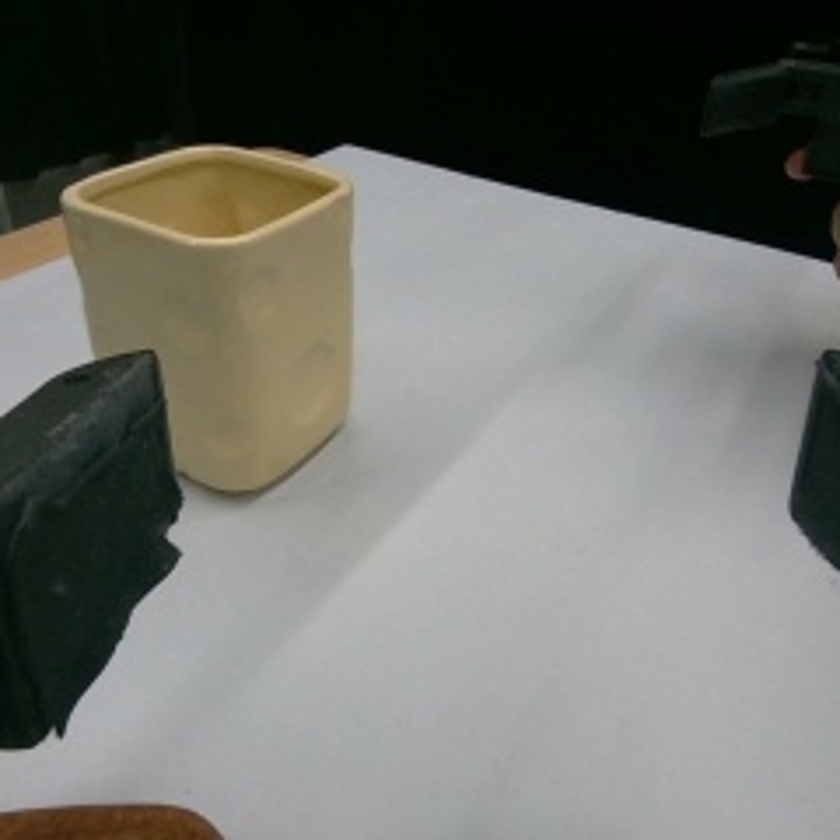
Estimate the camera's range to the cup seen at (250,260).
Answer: 24.2 centimetres.
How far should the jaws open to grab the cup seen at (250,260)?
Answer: 9.9 centimetres.
